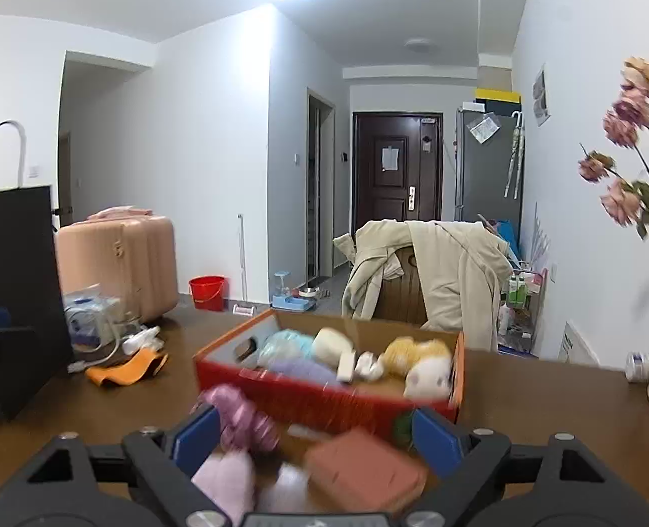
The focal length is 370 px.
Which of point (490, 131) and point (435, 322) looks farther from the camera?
point (490, 131)

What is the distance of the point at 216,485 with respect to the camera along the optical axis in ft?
0.856

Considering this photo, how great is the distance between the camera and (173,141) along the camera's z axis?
3.111 m

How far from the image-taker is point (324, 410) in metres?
0.383

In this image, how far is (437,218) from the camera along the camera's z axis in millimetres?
4528

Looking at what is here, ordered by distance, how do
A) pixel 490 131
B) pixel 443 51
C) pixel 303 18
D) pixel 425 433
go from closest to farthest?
1. pixel 425 433
2. pixel 490 131
3. pixel 303 18
4. pixel 443 51

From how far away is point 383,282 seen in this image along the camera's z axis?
1.192 m

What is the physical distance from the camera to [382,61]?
398.2 cm

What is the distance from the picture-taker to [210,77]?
2.871m

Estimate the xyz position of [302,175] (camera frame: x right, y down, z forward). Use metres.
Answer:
(-0.207, -0.845, 3.510)

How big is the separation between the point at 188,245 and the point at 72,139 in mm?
2366

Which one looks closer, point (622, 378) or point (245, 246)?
point (622, 378)

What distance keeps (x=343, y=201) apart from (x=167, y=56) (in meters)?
2.715

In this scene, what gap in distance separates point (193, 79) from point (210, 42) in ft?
1.266

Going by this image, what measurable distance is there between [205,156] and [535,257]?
8.703ft

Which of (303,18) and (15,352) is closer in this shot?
(15,352)

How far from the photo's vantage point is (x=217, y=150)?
2.969 metres

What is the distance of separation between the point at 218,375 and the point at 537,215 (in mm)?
2266

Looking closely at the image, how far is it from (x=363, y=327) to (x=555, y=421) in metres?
0.332

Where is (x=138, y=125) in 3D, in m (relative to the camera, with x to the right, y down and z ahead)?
(-1.826, -1.454, 3.239)

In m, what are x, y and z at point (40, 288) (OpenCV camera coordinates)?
(-0.473, 0.020, 0.493)

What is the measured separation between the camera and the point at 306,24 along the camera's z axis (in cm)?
303.7

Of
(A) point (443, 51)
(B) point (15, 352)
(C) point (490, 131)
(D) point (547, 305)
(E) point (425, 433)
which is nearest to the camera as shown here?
(E) point (425, 433)
